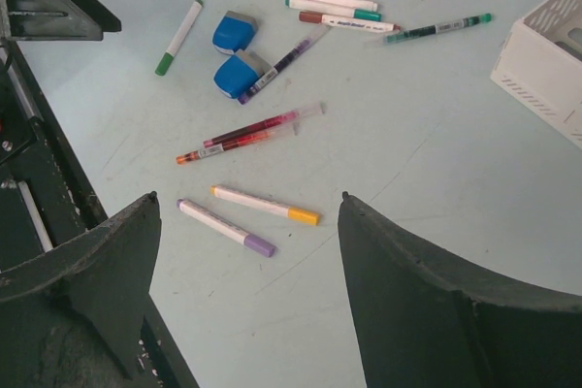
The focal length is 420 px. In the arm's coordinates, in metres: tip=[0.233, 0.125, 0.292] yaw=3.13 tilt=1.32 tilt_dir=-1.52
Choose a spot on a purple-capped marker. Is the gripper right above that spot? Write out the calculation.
Purple-capped marker: pixel (227, 228)
Spot straight below the gripper: (326, 290)
Error right in the picture ≈ -0.098 m
Error up in the picture ≈ 0.065 m
Picture right, in the arm's axes = (cos(yaw), sin(yaw)) = (cos(3.13), sin(3.13)) = (-1.000, 0.012)
Picture up, in the arm's axes = (-sin(yaw), cos(yaw)) = (-0.012, -1.000)
Move = error right × picture right + error up × picture up = -0.098 × (-1.000, 0.012) + 0.065 × (-0.012, -1.000) = (0.097, -0.066) m
Target = tip + move = (0.233, 0.125) + (0.097, -0.066) = (0.330, 0.059) m
Length of the move = √(0.097² + (-0.066)²) = 0.117 m
Lined up (within 0.02 m)? 0.117 ≥ 0.02, so no
